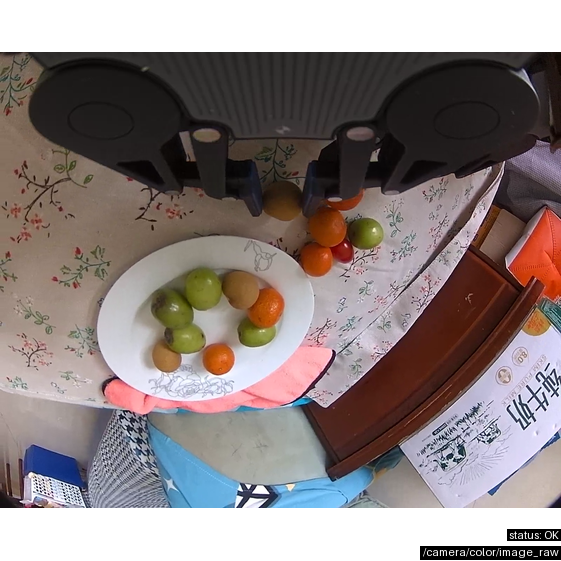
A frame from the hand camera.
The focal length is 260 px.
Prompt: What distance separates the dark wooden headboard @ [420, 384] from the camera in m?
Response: roughly 0.350 m

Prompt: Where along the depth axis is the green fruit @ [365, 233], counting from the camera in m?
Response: roughly 0.223 m

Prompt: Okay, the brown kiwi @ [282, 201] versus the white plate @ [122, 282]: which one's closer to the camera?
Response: the brown kiwi

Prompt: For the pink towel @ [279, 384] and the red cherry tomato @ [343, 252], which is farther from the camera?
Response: the pink towel

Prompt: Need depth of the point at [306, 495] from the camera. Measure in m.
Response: roughly 0.315 m

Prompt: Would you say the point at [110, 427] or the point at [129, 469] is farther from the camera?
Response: the point at [110, 427]

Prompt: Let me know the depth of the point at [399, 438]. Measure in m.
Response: roughly 0.327 m

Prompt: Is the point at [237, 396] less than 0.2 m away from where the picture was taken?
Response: nope

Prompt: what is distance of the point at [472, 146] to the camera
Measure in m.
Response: roughly 0.051 m

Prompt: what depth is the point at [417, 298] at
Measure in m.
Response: roughly 0.363 m

